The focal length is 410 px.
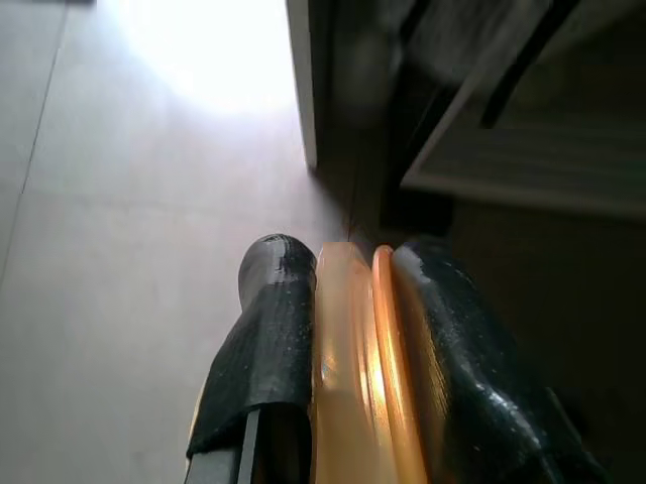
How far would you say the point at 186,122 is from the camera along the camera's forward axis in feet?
2.531

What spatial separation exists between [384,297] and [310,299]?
0.021 meters

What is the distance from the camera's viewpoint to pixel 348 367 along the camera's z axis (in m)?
0.080

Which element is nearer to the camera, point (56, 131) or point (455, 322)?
point (455, 322)

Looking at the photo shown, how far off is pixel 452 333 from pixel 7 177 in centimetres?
96.1

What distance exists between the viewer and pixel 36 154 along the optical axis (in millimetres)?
777

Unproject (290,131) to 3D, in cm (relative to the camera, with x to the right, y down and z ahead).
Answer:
(-6.7, -21.1, 76.1)

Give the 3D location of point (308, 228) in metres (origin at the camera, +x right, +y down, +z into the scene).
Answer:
(-0.032, -0.027, 0.742)

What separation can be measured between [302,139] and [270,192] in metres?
0.116

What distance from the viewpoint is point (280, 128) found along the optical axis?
2.500 ft

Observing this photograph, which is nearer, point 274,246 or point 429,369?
point 429,369

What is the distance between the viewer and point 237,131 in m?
0.765

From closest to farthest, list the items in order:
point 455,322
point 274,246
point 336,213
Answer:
point 455,322 → point 274,246 → point 336,213

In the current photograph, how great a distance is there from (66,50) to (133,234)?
0.404m

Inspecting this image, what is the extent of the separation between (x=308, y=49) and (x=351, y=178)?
1.082ft

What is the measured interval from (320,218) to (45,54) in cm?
64.3

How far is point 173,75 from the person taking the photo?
0.783 metres

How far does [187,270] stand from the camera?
0.740 m

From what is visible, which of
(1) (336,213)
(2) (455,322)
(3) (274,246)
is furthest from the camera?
(1) (336,213)

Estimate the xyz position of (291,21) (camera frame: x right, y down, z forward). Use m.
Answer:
(-0.034, -0.220, 0.397)

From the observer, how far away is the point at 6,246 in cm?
76.0

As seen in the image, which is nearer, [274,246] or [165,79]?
[274,246]

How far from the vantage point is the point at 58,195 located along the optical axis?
0.766m
